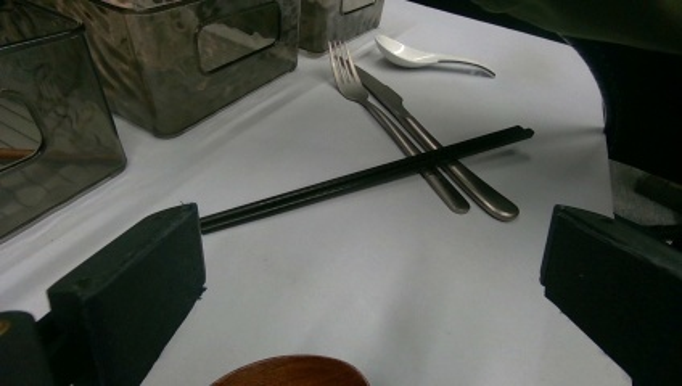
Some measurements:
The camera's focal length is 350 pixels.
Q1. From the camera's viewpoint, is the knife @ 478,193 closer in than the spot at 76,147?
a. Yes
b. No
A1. b. No

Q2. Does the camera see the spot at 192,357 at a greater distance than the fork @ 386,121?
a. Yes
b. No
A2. b. No

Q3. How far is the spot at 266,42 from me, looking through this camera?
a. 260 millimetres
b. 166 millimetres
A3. a. 260 millimetres

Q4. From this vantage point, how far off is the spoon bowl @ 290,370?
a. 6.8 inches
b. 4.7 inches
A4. b. 4.7 inches

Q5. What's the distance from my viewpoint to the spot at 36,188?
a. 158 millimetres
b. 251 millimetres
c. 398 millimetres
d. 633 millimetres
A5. a. 158 millimetres

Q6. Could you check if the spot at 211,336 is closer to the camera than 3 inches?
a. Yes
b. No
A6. b. No

